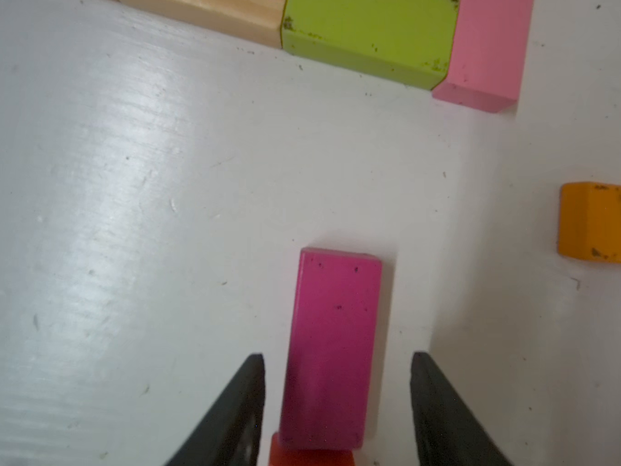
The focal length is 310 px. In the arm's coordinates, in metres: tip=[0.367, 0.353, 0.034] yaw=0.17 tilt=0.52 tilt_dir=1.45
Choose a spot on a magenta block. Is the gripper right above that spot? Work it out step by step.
Magenta block: at (331, 310)
Where the gripper would land: (329, 360)
Offset right in the image ≈ 0.001 m
Offset up in the image ≈ 0.015 m
Image right, in the arm's axes = (cos(yaw), sin(yaw)) = (cos(0.17), sin(0.17)) = (0.986, 0.169)
Image up, in the arm's axes = (-sin(yaw), cos(yaw)) = (-0.169, 0.986)
Move = offset right * image right + offset up * image up = 0.001 * (0.986, 0.169) + 0.015 * (-0.169, 0.986) = (-0.002, 0.015) m
New position = tip + move = (0.367, 0.353) + (-0.002, 0.015) = (0.365, 0.368) m
Length of the move = sqrt((-0.002)^2 + 0.015^2) = 0.015 m
Lined up (within 0.02 m)? 0.015 < 0.02, so yes
